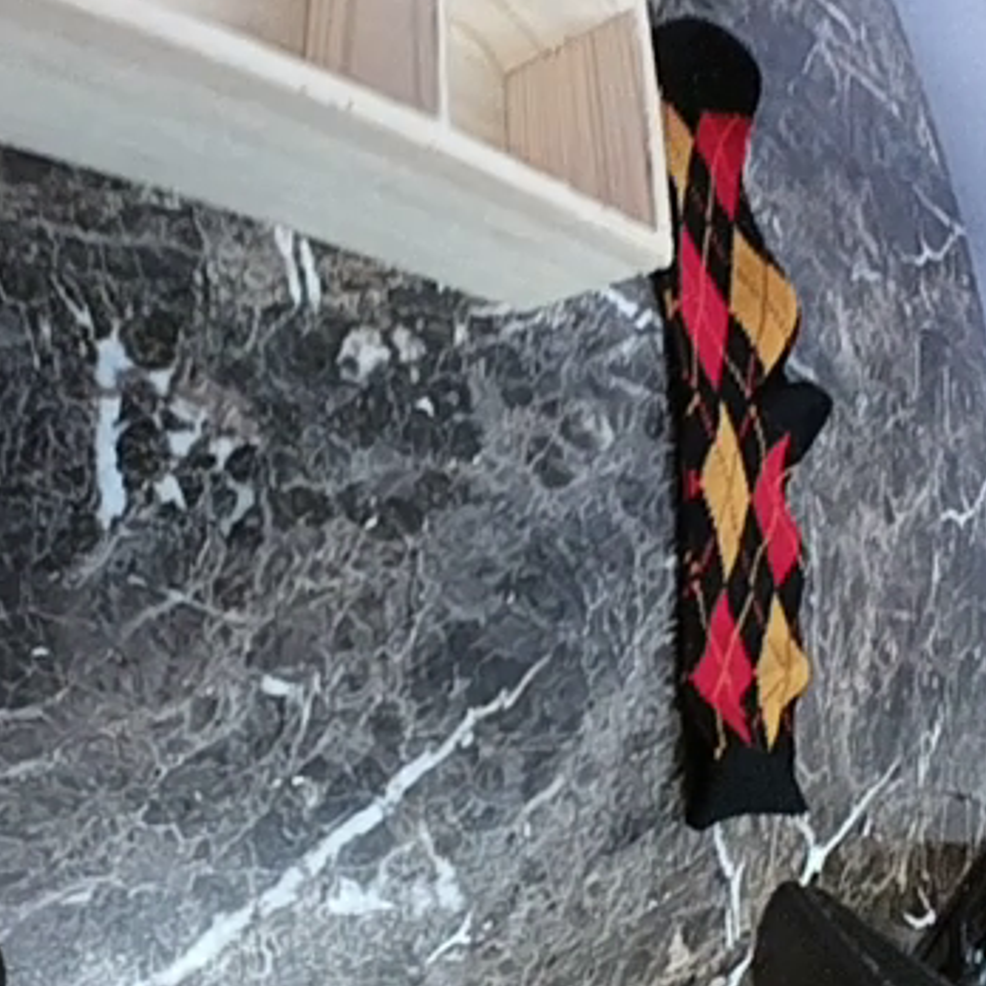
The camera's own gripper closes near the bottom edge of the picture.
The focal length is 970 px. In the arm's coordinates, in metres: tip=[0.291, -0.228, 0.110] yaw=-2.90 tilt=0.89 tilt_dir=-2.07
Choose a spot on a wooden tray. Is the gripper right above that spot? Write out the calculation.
Wooden tray: pixel (321, 1)
Where the gripper would land: (35, 819)
Offset right in the picture ≈ 0.059 m
Offset up in the picture ≈ 0.194 m
Picture right, in the arm's axes = (cos(yaw), sin(yaw)) = (cos(-2.90), sin(-2.90)) = (-0.971, -0.239)
Picture up, in the arm's axes = (-sin(yaw), cos(yaw)) = (0.239, -0.971)
Move = offset right × picture right + offset up × picture up = 0.059 × (-0.971, -0.239) + 0.194 × (0.239, -0.971) = (-0.011, -0.202) m
Goal = tip + move = (0.291, -0.228) + (-0.011, -0.202) = (0.280, -0.430) m
Distance to move = √((-0.011)² + (-0.202)²) = 0.202 m
Lined up (within 0.02 m)? 0.202 ≥ 0.02, so no
